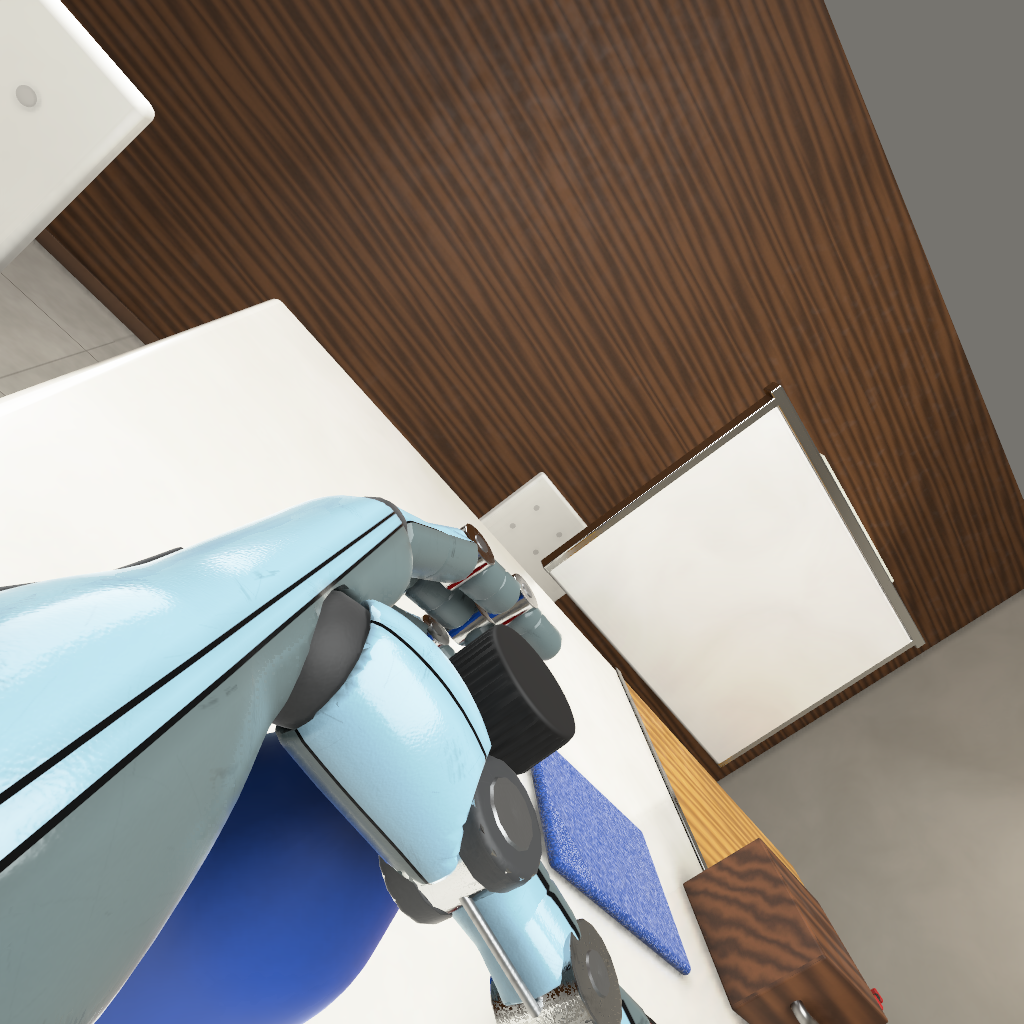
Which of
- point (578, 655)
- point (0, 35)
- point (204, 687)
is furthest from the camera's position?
point (578, 655)

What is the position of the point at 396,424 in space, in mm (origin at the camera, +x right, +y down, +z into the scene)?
(-452, -342, 2402)

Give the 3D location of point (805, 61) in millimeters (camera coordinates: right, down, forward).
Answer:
(993, -1524, 2077)

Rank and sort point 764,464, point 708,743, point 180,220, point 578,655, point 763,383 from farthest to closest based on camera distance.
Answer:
point 763,383
point 180,220
point 708,743
point 764,464
point 578,655

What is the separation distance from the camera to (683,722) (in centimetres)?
181.0

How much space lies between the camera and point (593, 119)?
2.068m

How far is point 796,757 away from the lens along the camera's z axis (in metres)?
3.249

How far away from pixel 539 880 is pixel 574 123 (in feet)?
7.860

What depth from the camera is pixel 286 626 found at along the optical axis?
3.57 inches

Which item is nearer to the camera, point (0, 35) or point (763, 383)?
point (0, 35)

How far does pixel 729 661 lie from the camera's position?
5.701 ft

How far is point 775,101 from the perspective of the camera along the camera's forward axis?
2.114 metres

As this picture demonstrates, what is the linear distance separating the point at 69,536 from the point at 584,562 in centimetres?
128.0

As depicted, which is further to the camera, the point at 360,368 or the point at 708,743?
the point at 360,368

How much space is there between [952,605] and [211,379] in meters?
3.619

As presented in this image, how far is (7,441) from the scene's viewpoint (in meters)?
0.357

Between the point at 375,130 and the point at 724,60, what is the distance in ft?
3.883

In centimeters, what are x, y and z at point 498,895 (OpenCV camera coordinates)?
(-0.2, 6.9, 11.1)

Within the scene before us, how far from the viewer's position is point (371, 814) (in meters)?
0.103

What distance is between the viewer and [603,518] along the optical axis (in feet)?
5.014

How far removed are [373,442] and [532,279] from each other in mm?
1494

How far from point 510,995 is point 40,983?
0.291 feet

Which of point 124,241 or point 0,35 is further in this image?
point 124,241
